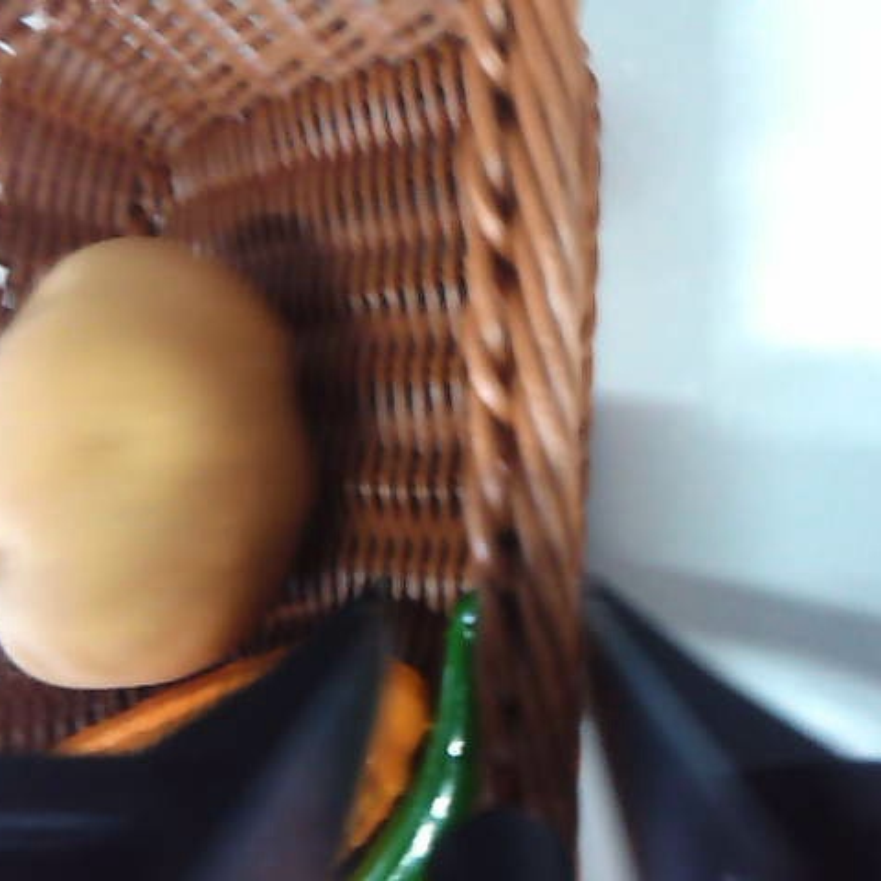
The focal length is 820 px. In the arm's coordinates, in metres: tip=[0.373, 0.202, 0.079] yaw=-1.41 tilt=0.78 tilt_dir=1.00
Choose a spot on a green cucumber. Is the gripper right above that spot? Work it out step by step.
Green cucumber: at (437, 773)
Where the gripper would land: (493, 636)
Offset right in the picture ≈ 0.009 m (measured in the arm's xy plane; from this camera angle, the point appears left of the landing spot)
Offset up in the picture ≈ -0.014 m
Picture right, in the arm's axes = (cos(yaw), sin(yaw)) = (cos(-1.41), sin(-1.41)) = (0.160, -0.987)
Picture up, in the arm's axes = (-sin(yaw), cos(yaw)) = (0.987, 0.160)
Move = offset right × picture right + offset up × picture up = 0.009 × (0.160, -0.987) + (-0.014) × (0.987, 0.160) = (-0.012, -0.011) m
New position = tip + move = (0.373, 0.202) + (-0.012, -0.011) = (0.361, 0.191) m
Length of the move = √((-0.012)² + (-0.011)²) = 0.016 m
Lined up (within 0.02 m)? 0.016 < 0.02, so yes
